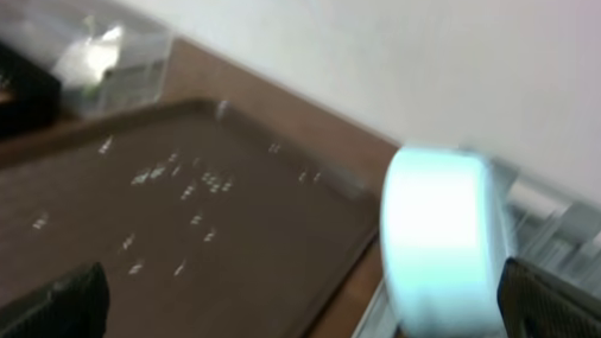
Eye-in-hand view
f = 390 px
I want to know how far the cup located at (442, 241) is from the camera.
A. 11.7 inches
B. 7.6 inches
B
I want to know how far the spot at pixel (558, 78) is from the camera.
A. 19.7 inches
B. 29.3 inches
A
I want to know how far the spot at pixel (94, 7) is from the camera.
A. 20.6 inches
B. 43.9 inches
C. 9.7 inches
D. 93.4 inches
A
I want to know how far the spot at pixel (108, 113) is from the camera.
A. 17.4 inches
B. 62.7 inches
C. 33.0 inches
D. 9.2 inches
A
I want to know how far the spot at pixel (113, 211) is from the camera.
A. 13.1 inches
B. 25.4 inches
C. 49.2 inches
A
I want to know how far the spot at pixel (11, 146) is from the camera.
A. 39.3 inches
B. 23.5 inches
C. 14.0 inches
C
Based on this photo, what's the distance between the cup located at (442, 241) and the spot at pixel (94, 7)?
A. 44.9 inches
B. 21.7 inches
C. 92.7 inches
B
